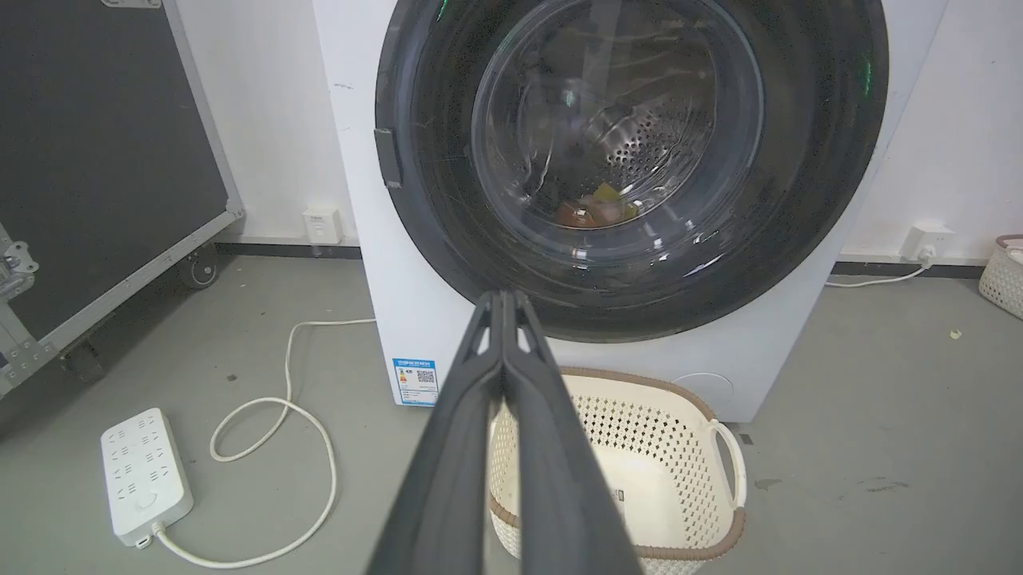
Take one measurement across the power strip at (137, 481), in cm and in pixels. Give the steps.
Physical size ≈ 11.1 cm
Opposite edges: (107, 491), (182, 467)
Size in the image = sqrt((182 - 107)^2 + (491 - 467)^2) = 79 px
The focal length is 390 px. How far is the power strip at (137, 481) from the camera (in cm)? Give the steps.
Depth = focal length * physical size / size in the image = 390 * 11.1 / 79 = 54.8 cm
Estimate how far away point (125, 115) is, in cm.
76.4
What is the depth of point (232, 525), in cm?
54.8
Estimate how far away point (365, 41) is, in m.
0.390
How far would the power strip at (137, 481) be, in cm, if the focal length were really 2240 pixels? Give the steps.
Depth = focal length * physical size / size in the image = 2240 * 11.1 / 79 = 314.7 cm
